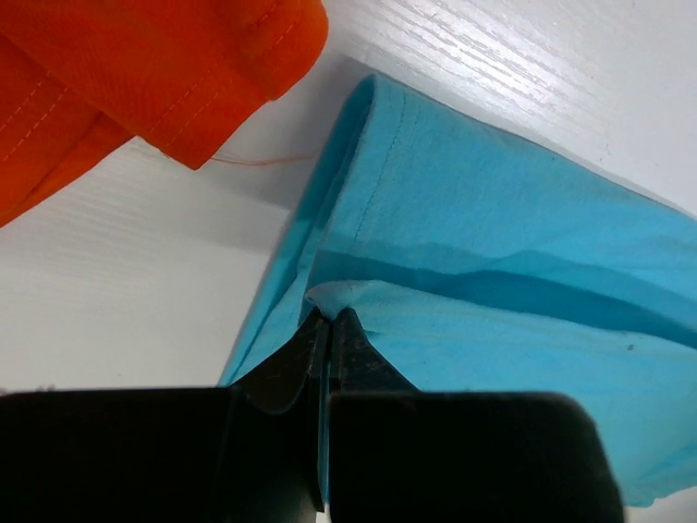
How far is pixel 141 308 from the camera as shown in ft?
0.65

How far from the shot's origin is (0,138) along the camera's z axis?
5.21 inches

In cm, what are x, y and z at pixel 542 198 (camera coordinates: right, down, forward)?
(9.1, -3.3, 20.2)

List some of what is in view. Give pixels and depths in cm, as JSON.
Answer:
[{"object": "orange t-shirt", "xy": [131, 67], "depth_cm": 12.9}]

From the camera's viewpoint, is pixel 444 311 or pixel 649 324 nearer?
pixel 444 311

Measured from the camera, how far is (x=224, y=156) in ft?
0.54

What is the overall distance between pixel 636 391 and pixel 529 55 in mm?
322

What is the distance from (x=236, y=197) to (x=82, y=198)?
58 millimetres

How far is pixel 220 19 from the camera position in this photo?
11.4 cm

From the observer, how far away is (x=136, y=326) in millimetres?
205

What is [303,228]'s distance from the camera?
18.8cm

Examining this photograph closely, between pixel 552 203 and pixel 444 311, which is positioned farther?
pixel 444 311

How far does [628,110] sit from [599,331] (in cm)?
15.8

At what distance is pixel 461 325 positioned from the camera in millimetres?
250

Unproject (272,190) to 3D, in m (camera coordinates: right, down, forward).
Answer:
(-0.033, -0.032, 0.177)

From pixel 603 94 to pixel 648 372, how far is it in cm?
26.2

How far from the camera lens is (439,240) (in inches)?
8.09
